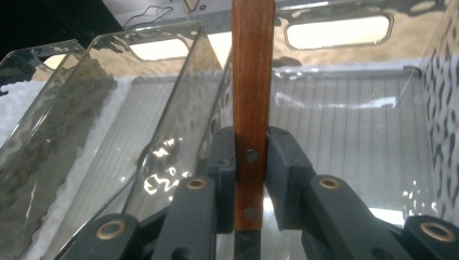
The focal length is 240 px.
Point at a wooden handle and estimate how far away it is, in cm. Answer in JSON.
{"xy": [252, 11], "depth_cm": 7.6}
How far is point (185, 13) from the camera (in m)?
1.576
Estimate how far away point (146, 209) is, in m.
0.171
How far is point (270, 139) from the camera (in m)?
0.087
